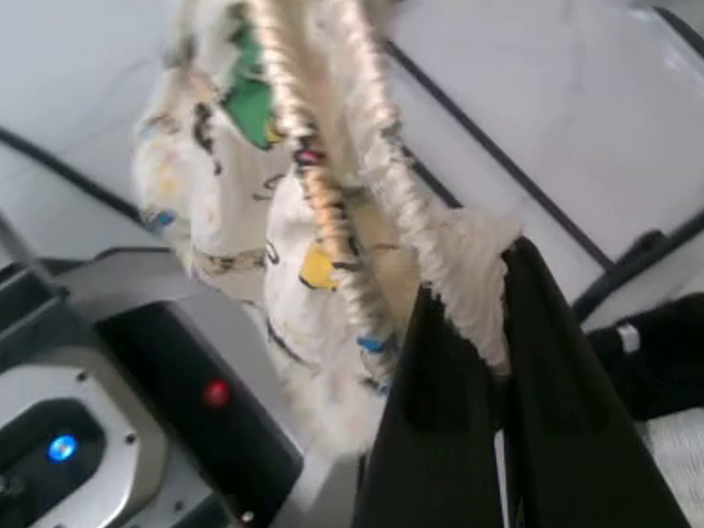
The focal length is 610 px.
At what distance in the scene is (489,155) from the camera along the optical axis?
3.800 feet

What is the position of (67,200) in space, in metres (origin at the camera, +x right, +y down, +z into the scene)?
(-0.450, -0.101, 1.035)

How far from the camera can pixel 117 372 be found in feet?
1.655

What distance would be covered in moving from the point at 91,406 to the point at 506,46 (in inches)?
43.01

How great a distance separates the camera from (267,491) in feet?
2.261

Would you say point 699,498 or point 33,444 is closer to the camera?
point 33,444

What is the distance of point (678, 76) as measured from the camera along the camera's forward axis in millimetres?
1279

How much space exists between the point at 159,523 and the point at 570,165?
0.988 meters

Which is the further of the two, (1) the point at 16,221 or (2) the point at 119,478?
(1) the point at 16,221

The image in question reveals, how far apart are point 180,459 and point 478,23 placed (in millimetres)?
1096

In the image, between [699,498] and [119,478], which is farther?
[699,498]

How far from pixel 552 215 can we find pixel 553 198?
3.9 cm

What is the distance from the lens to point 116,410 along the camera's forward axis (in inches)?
18.90

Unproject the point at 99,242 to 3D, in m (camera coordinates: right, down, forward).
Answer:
(-0.393, -0.034, 1.017)

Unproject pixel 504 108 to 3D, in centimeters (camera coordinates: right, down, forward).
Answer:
(30.9, -31.3, 120.1)

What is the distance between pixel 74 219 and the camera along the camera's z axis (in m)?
1.027

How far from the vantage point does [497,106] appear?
3.941ft

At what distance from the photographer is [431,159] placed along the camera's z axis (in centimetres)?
114.3

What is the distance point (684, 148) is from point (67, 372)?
3.979 ft

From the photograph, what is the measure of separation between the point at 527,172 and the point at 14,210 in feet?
2.882

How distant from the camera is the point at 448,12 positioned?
4.167ft

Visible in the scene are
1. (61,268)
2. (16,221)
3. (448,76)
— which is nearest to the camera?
(61,268)

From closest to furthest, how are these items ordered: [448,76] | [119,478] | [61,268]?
[119,478]
[61,268]
[448,76]
